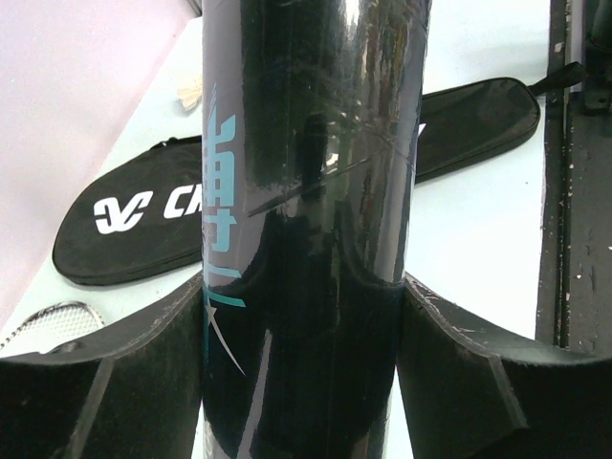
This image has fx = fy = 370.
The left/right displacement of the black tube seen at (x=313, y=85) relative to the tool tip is 3 mm to the right.
